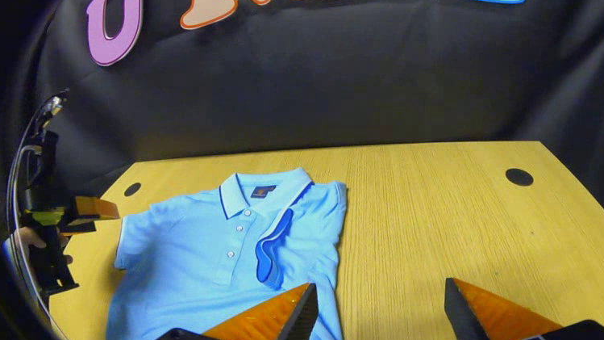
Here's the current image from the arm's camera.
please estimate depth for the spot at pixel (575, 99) 32.9 cm
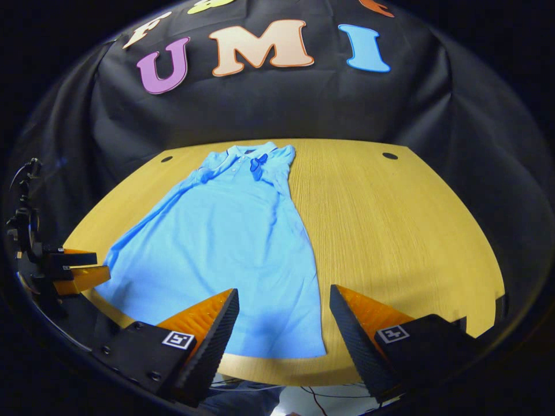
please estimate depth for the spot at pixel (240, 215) 32.6 cm
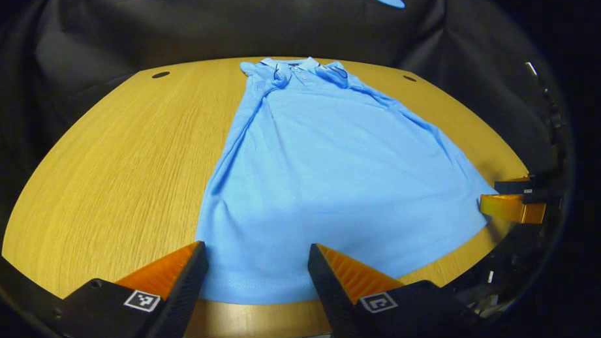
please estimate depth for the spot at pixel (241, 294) 11.4 cm
